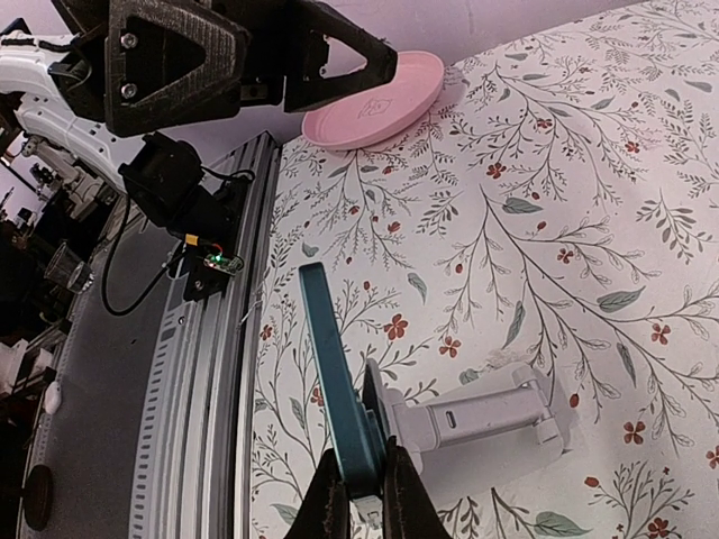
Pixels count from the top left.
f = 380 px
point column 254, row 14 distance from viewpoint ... 16.0 centimeters
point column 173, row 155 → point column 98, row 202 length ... 95.4 centimeters
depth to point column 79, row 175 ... 103.9 centimeters
